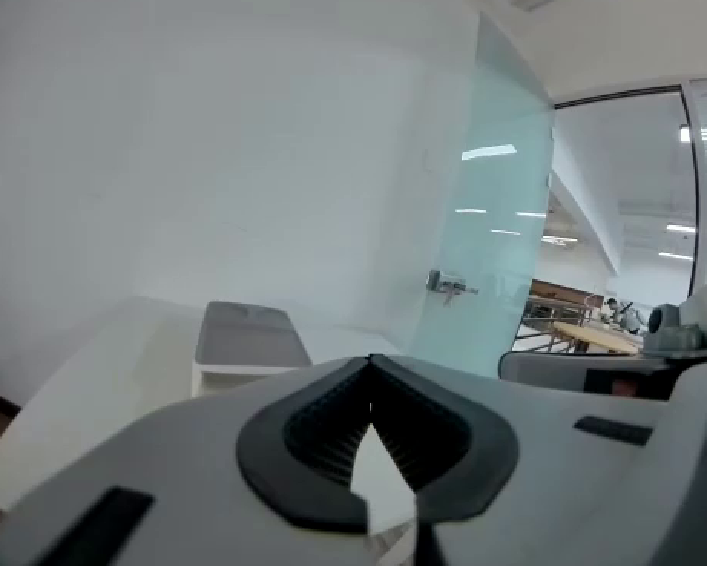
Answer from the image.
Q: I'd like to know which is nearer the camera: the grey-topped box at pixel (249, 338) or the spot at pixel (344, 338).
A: The grey-topped box at pixel (249, 338).
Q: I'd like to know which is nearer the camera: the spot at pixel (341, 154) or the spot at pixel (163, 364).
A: The spot at pixel (163, 364).
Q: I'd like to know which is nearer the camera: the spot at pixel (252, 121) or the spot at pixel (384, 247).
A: The spot at pixel (252, 121).
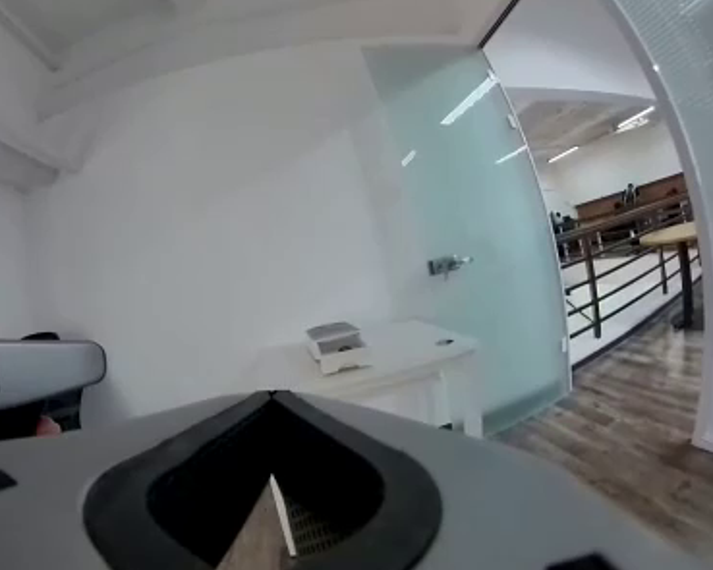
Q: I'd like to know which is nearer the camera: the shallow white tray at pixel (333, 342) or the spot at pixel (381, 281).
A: The shallow white tray at pixel (333, 342).
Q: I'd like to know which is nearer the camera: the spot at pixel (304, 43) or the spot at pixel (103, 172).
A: The spot at pixel (103, 172).
